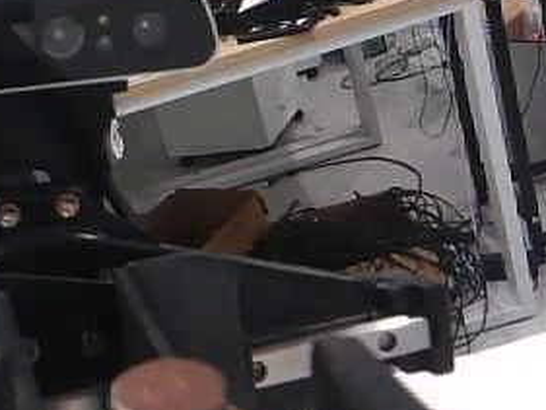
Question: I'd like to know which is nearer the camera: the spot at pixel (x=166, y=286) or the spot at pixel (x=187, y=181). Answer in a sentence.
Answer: The spot at pixel (x=166, y=286) is closest.

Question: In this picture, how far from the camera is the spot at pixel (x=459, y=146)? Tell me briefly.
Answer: Roughly 2.91 meters.

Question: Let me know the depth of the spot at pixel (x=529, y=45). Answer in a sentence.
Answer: It's roughly 2.44 meters from the lens.

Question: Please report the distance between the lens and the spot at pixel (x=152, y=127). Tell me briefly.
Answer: About 3.77 meters.

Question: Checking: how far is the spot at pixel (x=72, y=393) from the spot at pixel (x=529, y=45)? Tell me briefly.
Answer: Around 2.39 meters, point to point.

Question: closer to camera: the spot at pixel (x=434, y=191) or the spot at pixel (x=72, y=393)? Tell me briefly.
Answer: Looks like the spot at pixel (x=72, y=393).

